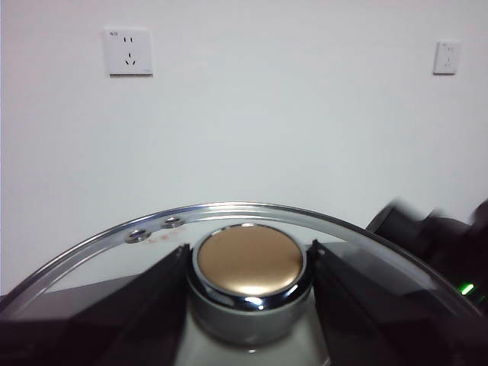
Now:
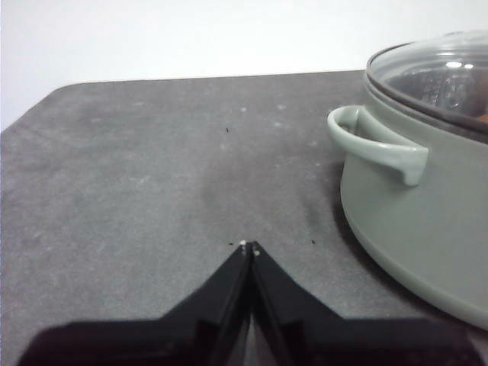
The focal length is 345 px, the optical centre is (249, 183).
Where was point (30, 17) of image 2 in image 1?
out of view
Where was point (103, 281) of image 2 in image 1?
out of view
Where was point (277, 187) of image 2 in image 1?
out of view
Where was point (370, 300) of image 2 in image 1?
out of view
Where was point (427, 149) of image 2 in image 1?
out of view
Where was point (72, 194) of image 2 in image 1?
out of view
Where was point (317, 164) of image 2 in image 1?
out of view
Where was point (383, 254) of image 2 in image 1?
out of view
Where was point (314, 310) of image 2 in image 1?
on the gripper
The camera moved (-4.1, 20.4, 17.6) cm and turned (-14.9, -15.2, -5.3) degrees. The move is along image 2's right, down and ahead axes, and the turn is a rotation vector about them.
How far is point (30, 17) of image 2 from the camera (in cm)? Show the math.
Match in image 1: out of view, so can't triangulate
Depth by eye ≈ 65.7 cm
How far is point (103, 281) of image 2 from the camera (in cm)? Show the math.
Match in image 1: out of view, so can't triangulate
Depth by eye ≈ 27.6 cm
